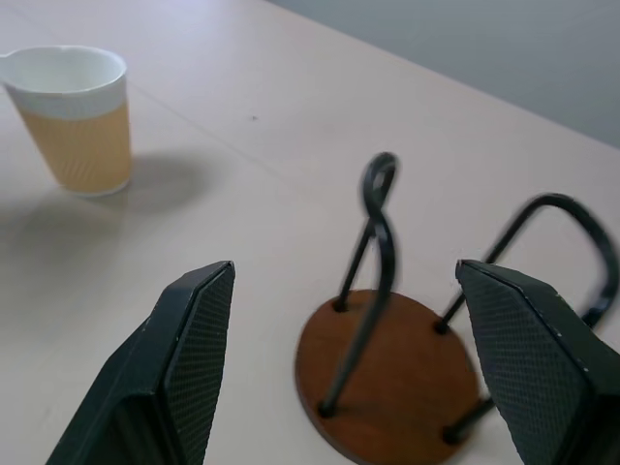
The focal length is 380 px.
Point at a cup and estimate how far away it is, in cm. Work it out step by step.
Location: (89, 131)
Endpoints: (61, 45), (69, 190)
Size in pixels = √((69 - 61)² + (190 - 45)²) = 145 px
Physical size ≈ 10.2 cm
Distance = focal length × physical size / size in pixels = 380 × 10.2 / 145 = 26.7 cm
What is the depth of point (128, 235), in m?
0.27
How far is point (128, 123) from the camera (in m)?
0.27
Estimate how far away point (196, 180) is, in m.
0.32
